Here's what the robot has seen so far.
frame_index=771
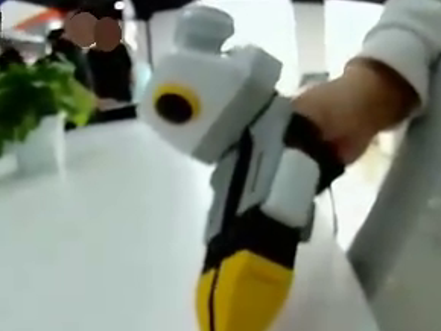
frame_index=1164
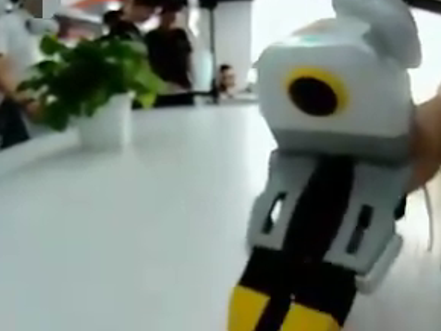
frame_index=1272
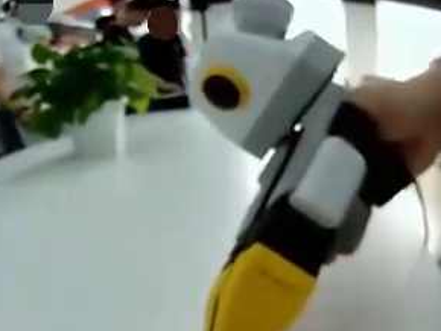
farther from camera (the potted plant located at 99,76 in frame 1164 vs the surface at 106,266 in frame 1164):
potted plant located at 99,76 in frame 1164
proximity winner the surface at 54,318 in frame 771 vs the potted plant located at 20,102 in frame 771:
surface at 54,318 in frame 771
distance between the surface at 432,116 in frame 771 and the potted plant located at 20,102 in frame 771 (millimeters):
746
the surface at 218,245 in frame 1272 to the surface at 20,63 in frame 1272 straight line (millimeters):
1498
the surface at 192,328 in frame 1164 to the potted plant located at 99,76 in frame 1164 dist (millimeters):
633
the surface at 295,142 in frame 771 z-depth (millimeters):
153
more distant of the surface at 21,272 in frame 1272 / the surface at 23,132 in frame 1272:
surface at 23,132 in frame 1272
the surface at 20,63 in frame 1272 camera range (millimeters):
1281
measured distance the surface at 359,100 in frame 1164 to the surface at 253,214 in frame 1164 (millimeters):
81
